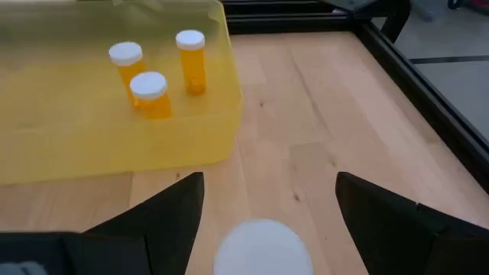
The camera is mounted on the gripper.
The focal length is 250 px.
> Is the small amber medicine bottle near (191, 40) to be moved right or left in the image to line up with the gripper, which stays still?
right
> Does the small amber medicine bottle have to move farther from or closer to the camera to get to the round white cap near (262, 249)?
closer
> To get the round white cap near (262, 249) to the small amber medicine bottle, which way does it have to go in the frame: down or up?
up
